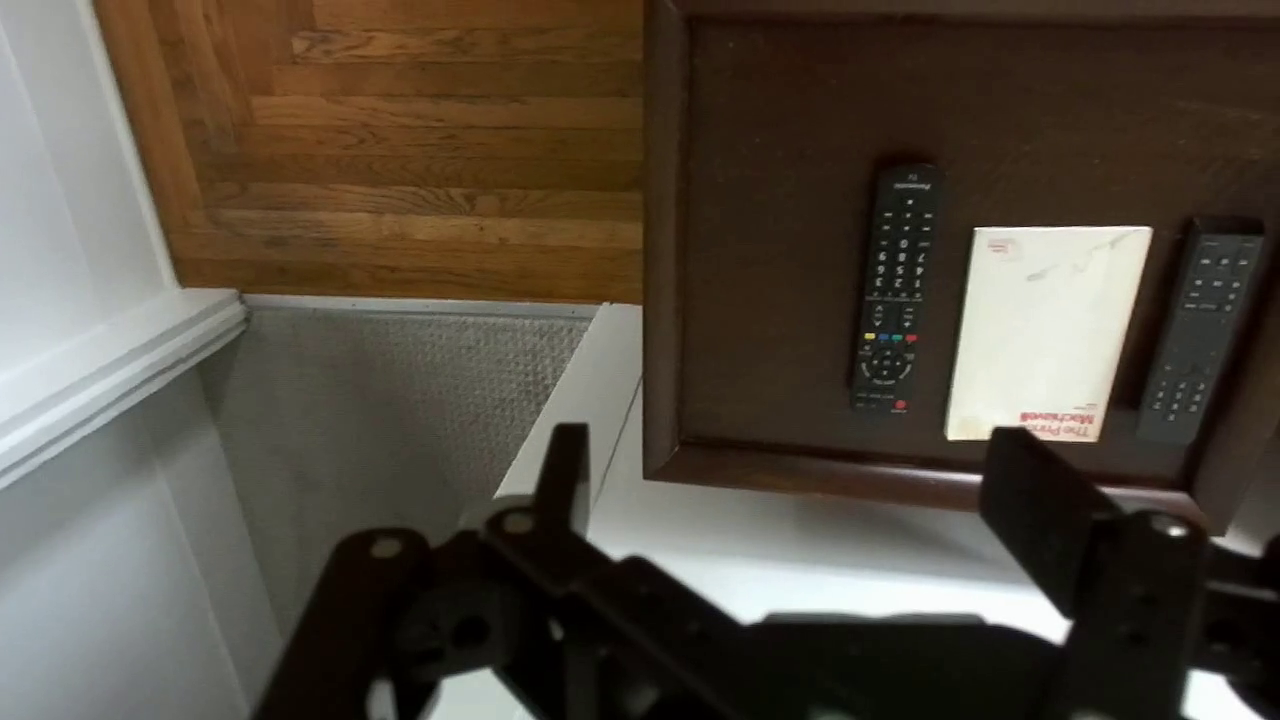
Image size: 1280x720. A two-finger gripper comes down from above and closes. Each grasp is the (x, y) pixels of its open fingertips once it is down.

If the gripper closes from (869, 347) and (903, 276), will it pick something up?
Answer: No

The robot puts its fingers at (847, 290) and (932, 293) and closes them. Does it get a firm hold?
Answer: Yes

